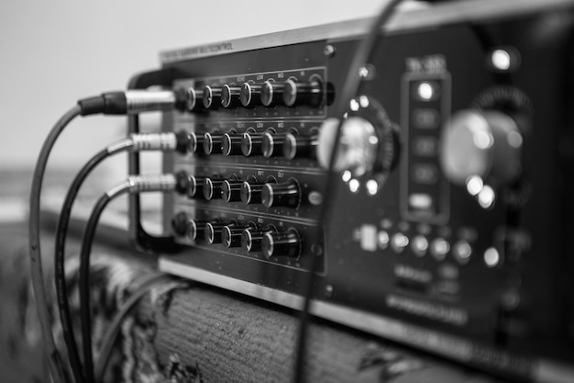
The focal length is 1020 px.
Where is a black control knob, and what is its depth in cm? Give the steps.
Location: (281, 194)
Edge pixels: (261, 196), (301, 193)
Size in pixels = √((301 - 261)² + (196 - 193)²) = 40 px
Real size ≈ 1.7 cm
Depth = focal length × real size / size in pixels = 1020 × 1.7 / 40 = 43.4 cm
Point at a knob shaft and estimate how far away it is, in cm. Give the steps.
Location: (281, 243)
Edge pixels: (261, 244), (301, 243)
Size in pixels = √((301 - 261)² + (244 - 243)²) = 40 px
Real size ≈ 1.7 cm
Depth = focal length × real size / size in pixels = 1020 × 1.7 / 40 = 43.4 cm
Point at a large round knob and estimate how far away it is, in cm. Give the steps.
Location: (358, 143)
Edge pixels: (317, 146), (398, 140)
Size in pixels = √((398 - 317)² + (146 - 140)²) = 81 px
Real size ≈ 3.2 cm
Depth = focal length × real size / size in pixels = 1020 × 3.2 / 81 = 40.3 cm
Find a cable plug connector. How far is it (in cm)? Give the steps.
Location: (127, 102)
Edge pixels: (79, 106), (175, 98)
Size in pixels = √((175 - 79)² + (106 - 98)²) = 96 px
Real size ≈ 5.2 cm
Depth = focal length × real size / size in pixels = 1020 × 5.2 / 96 = 55.2 cm
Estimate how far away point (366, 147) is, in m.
0.399
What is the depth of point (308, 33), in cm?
45.0
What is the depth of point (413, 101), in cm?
38.8
